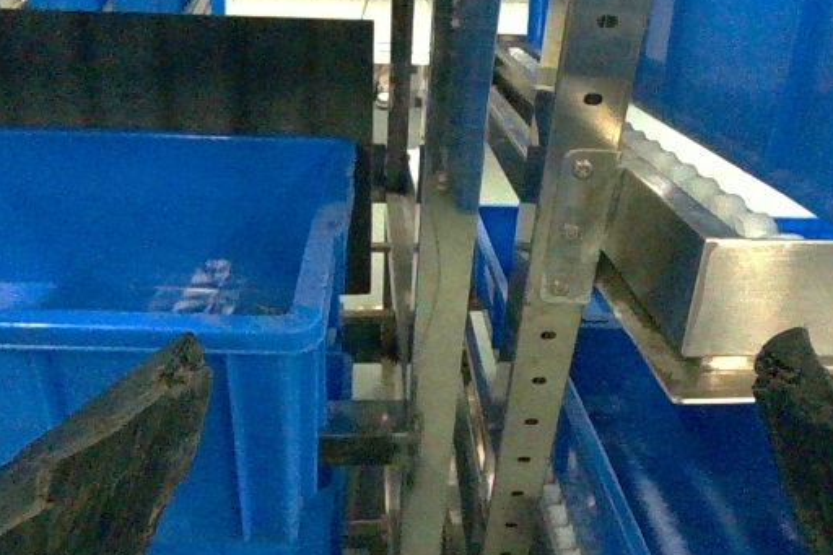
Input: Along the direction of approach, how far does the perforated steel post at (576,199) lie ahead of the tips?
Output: Approximately 317 millimetres.
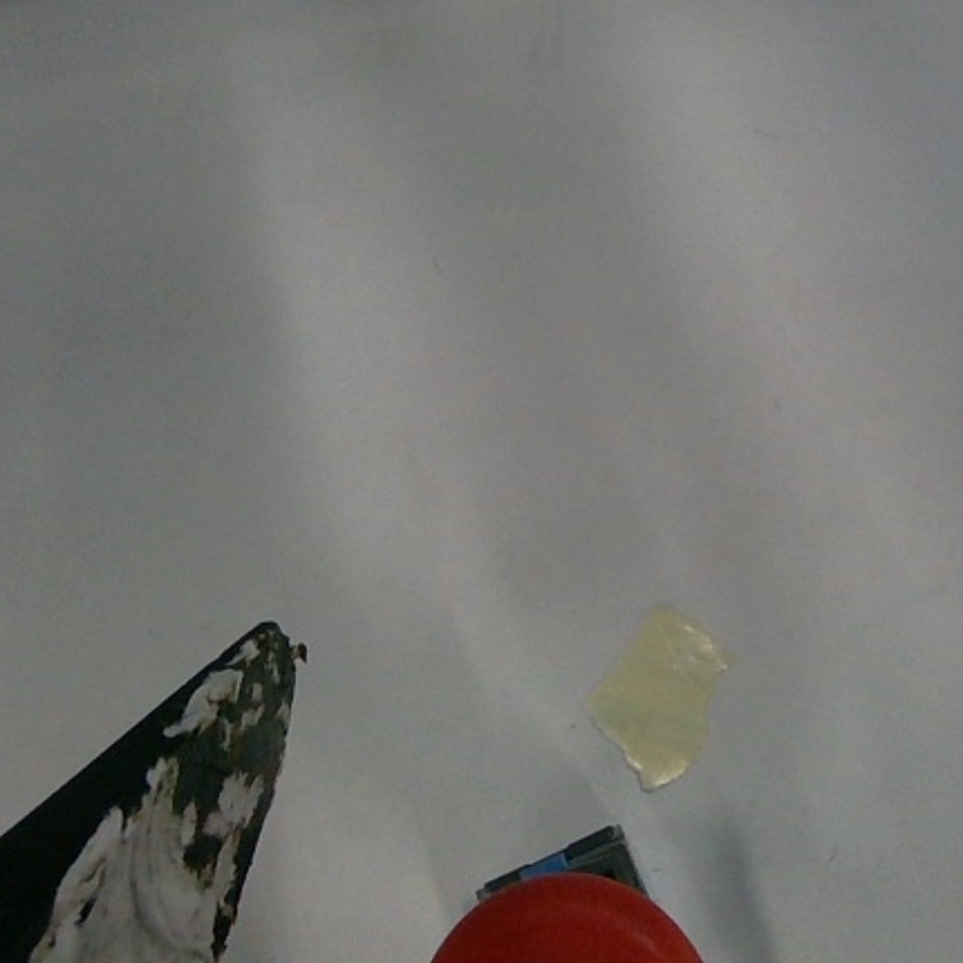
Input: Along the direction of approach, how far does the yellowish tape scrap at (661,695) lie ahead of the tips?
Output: Approximately 64 millimetres.
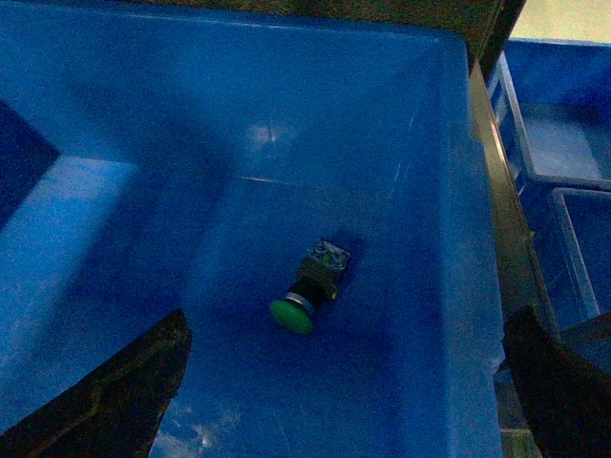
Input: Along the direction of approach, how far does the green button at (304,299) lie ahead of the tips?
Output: Approximately 153 millimetres.
